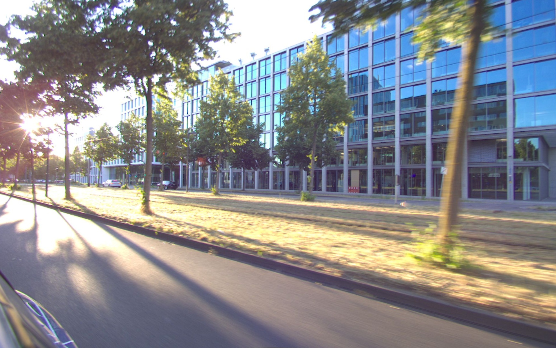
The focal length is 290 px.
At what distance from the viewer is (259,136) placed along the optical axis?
140ft

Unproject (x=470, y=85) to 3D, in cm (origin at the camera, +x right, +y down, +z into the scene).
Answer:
(276, -119, 405)

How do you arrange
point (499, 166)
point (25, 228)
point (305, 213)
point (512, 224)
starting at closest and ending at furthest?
point (25, 228)
point (512, 224)
point (305, 213)
point (499, 166)

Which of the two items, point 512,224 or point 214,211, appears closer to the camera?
point 512,224

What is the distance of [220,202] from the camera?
1696 centimetres

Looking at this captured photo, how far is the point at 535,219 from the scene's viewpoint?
1113 cm

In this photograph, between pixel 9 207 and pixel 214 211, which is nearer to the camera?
pixel 214 211

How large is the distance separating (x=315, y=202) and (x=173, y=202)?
344 inches

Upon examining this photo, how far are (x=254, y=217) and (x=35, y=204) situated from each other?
1345cm

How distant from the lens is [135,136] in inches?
1493

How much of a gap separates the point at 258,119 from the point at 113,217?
47.6m

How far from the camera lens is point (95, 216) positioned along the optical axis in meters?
10.1

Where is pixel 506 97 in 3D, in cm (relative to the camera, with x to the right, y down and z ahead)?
(2490, -786, 3084)

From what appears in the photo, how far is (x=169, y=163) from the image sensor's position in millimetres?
54461

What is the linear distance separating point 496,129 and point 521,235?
30.6 m

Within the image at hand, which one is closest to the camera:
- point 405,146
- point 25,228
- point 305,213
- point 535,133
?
point 25,228

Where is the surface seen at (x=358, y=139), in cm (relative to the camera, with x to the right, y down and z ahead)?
(1231, -481, 4206)

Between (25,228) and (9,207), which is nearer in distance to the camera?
(25,228)

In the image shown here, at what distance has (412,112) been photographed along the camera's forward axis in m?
37.2

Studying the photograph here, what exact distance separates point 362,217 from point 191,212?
697 cm

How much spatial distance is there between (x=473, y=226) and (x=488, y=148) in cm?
3112

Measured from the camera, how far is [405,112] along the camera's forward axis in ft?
124

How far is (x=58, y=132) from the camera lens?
77.1 feet
